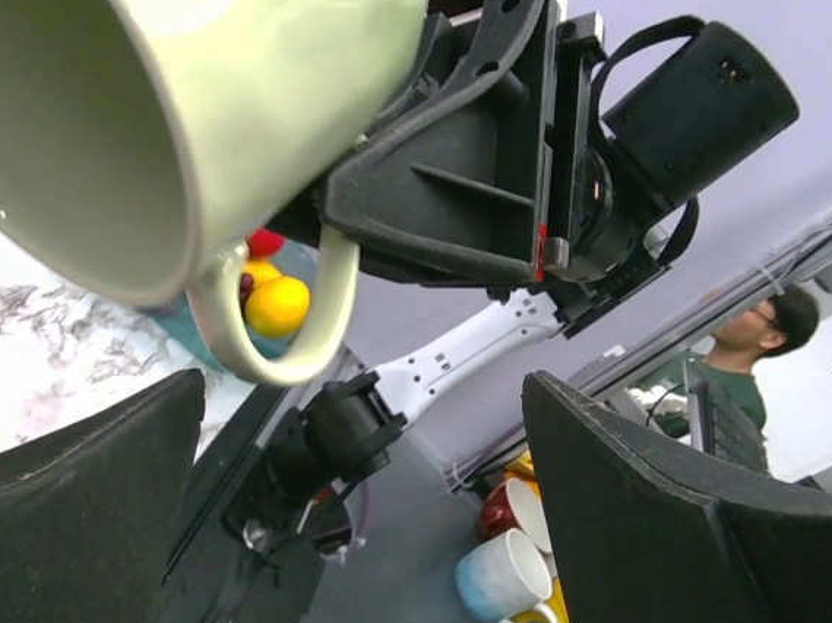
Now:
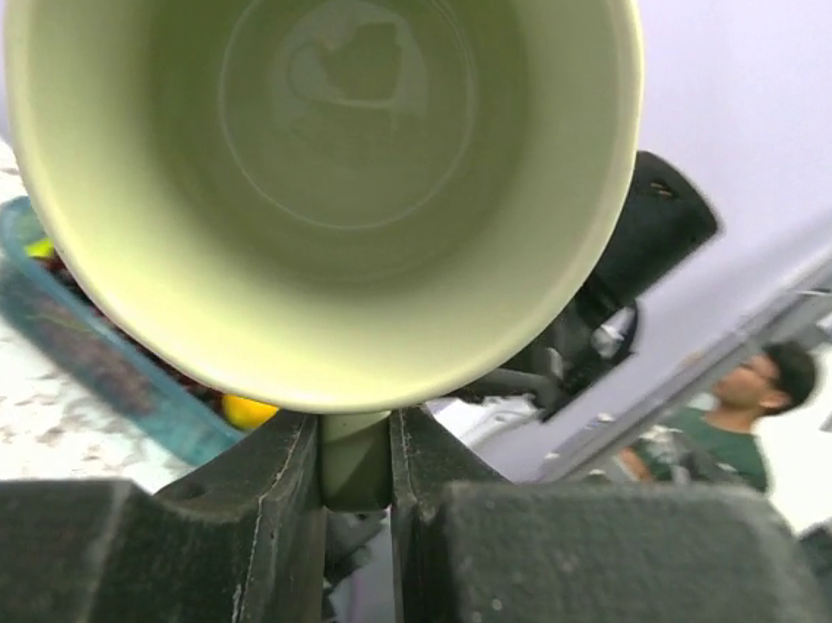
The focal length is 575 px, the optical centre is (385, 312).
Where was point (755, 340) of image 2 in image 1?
[781, 278]
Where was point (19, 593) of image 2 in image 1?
on the gripper
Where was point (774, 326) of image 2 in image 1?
[802, 265]
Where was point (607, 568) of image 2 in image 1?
on the gripper
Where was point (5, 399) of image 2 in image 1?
[35, 289]
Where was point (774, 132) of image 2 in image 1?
[829, 59]
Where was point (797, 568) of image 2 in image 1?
on the gripper
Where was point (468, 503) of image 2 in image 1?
on the gripper
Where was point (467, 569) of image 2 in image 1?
on the gripper
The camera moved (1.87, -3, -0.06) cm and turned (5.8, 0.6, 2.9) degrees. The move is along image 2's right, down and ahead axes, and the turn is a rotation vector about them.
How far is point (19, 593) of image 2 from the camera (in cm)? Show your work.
Match in image 1: it moves with the camera, so can't triangulate
Depth ≈ 3.1 cm
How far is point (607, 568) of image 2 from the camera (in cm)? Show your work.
Match in image 1: it moves with the camera, so can't triangulate
Depth ≈ 3.1 cm
